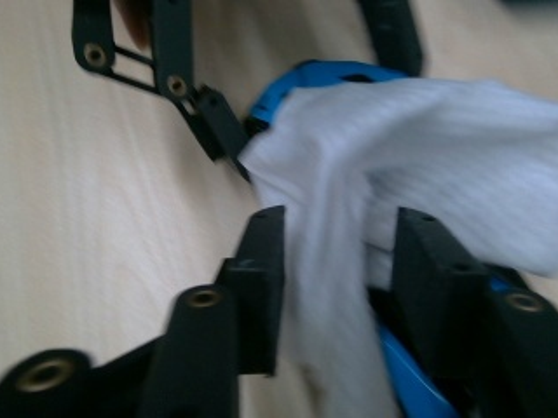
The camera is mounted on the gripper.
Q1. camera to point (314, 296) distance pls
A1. 0.091 metres.

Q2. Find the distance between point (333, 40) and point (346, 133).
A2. 0.109 metres.

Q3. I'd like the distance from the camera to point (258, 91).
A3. 0.171 metres.

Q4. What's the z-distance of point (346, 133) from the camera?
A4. 0.093 metres.

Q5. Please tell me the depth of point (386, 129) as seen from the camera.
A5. 0.094 metres.

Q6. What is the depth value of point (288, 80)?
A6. 0.153 metres.

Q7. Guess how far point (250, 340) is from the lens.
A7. 0.070 metres.

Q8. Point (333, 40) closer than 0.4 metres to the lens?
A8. Yes.

